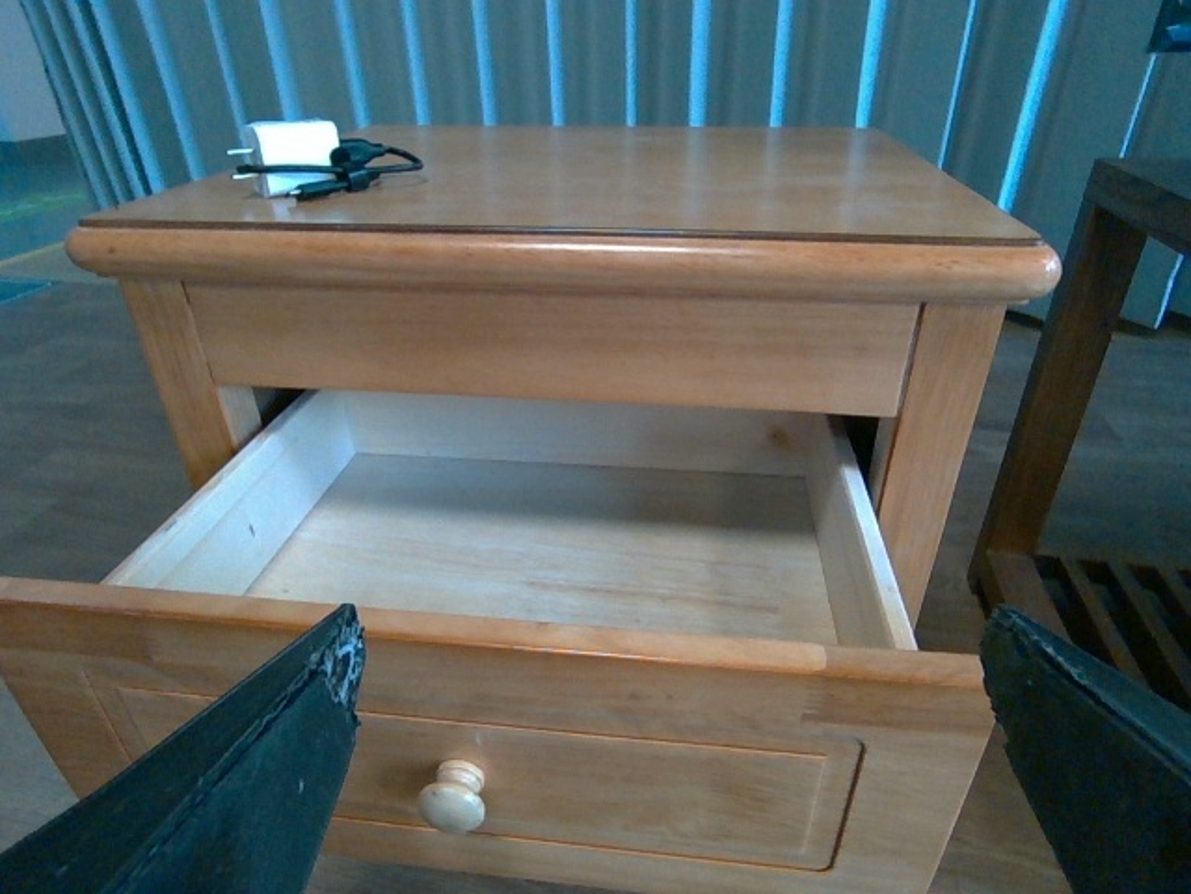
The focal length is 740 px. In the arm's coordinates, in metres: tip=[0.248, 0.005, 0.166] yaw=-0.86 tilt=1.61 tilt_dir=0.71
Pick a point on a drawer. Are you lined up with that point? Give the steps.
Drawer: at (559, 541)
Where the gripper would land if lowered straight down: below the image
Gap right in the image ≈ -0.037 m
Gap up in the image ≈ 0.309 m
Image right, in the arm's axes = (cos(yaw), sin(yaw)) = (cos(-0.86), sin(-0.86)) = (0.652, -0.758)
Image up, in the arm's axes = (-sin(yaw), cos(yaw)) = (0.758, 0.652)
Move = gap right × image right + gap up × image up = -0.037 × (0.652, -0.758) + 0.309 × (0.758, 0.652) = (0.210, 0.230) m
Goal = tip + move = (0.248, 0.005) + (0.210, 0.230) = (0.458, 0.235) m
Distance to move = √(0.210² + 0.230²) = 0.311 m
Lined up (within 0.02 m)? 0.311 ≥ 0.02, so no
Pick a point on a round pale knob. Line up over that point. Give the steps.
Round pale knob: at (453, 798)
Where the gripper would land if lowered straight down: below the image
Gap right in the image ≈ -0.064 m
Gap up in the image ≈ 0.099 m
Image right, in the arm's axes = (cos(yaw), sin(yaw)) = (cos(-0.86), sin(-0.86)) = (0.652, -0.758)
Image up, in the arm's axes = (-sin(yaw), cos(yaw)) = (0.758, 0.652)
Move = gap right × image right + gap up × image up = -0.064 × (0.652, -0.758) + 0.099 × (0.758, 0.652) = (0.033, 0.113) m
Goal = tip + move = (0.248, 0.005) + (0.033, 0.113) = (0.281, 0.118) m
Distance to move = √(0.033² + 0.113²) = 0.118 m
Already lined up (within 0.02 m)? 0.118 ≥ 0.02, so no
